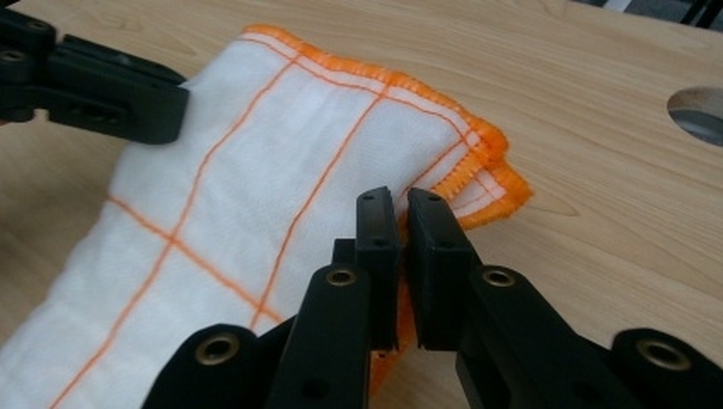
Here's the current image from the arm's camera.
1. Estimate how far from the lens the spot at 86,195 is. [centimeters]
Roughly 20.2 centimeters.
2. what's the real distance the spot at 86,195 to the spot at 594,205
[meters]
Roughly 0.263 meters.
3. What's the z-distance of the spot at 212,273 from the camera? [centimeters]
Roughly 11.6 centimeters.
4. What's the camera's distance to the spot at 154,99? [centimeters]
Roughly 13.2 centimeters.
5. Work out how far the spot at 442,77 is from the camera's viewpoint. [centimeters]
Roughly 23.6 centimeters.
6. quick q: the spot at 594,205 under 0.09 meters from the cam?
No.
